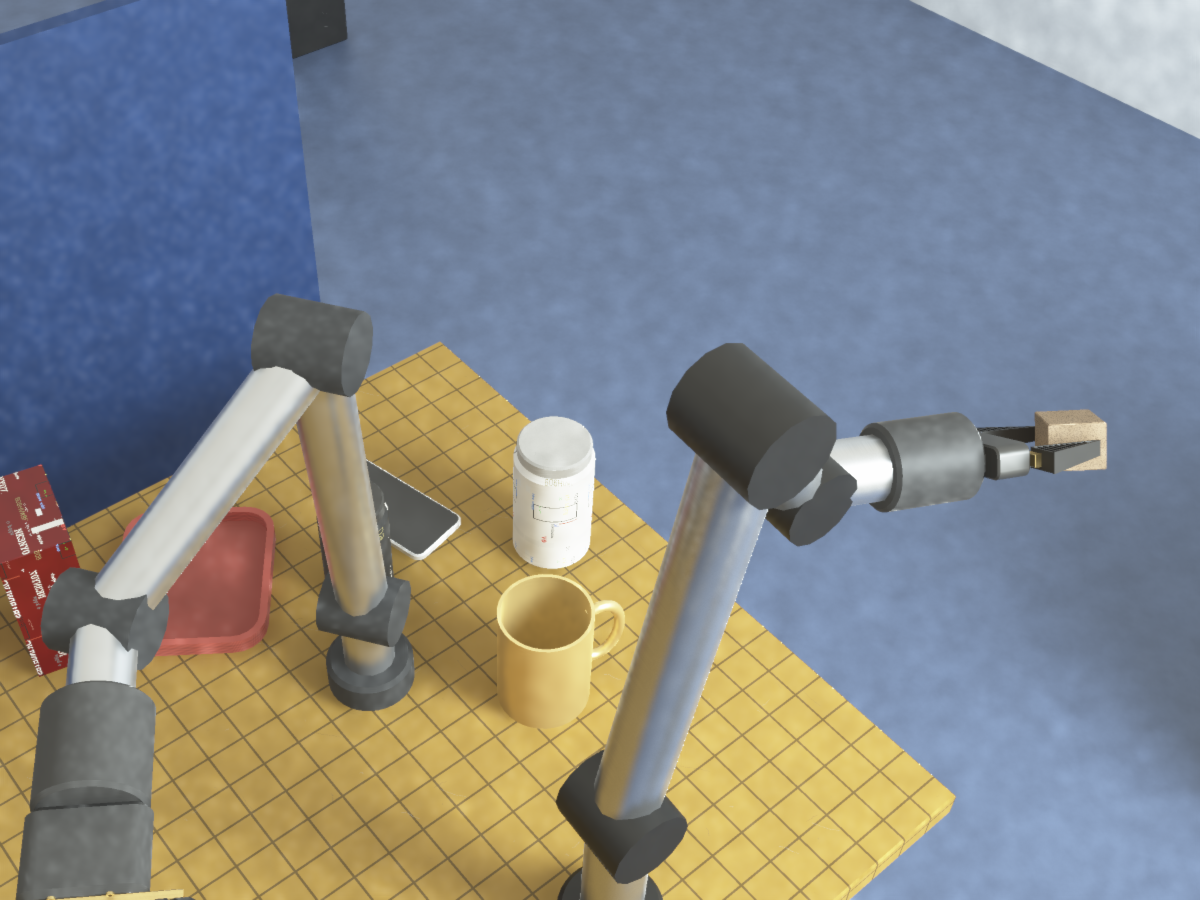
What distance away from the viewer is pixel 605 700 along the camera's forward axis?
132.3 centimetres

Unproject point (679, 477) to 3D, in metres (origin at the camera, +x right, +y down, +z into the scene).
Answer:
(0.130, 0.045, 2.383)

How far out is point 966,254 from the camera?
9.320ft

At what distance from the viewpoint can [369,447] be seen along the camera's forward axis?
1.532 m

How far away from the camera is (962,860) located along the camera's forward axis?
192.0 centimetres

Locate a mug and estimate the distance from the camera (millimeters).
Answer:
(548,674), 1239 millimeters

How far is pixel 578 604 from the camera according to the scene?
1281 millimetres

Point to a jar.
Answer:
(553, 492)

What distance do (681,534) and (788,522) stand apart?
18.5cm

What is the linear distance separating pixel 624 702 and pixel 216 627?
54.7 centimetres

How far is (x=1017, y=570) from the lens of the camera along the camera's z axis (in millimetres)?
2278

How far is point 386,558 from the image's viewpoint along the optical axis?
1.359 meters

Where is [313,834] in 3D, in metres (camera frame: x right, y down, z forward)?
(-0.240, 0.322, 1.215)

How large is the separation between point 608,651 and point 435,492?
281mm

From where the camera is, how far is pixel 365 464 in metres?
1.093

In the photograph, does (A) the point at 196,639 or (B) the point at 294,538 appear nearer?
(A) the point at 196,639

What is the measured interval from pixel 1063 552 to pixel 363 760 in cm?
141.0

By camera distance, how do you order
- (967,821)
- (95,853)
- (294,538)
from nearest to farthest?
(95,853) < (294,538) < (967,821)

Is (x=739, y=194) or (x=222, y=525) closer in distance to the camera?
(x=222, y=525)
